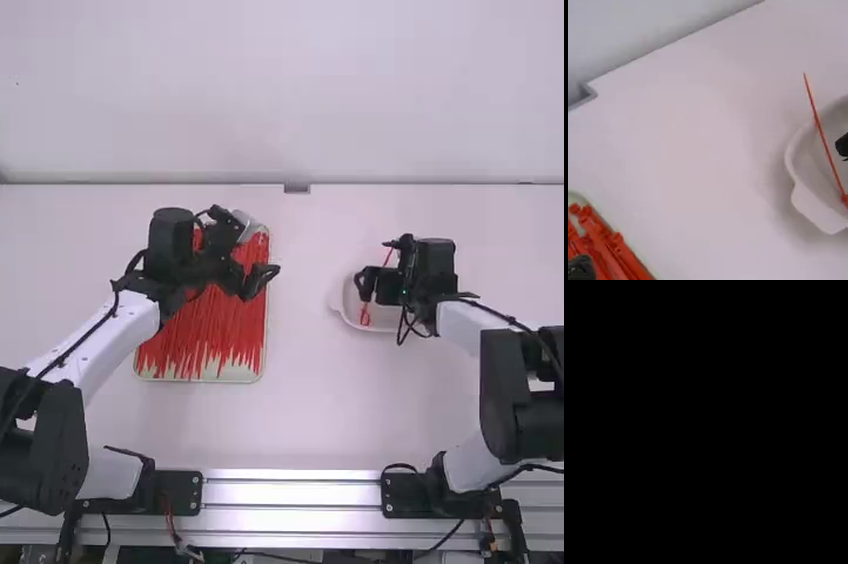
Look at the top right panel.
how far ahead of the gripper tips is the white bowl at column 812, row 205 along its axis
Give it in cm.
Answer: 17.4 cm.
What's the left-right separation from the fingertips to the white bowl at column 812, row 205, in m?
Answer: Right: 0.072 m.
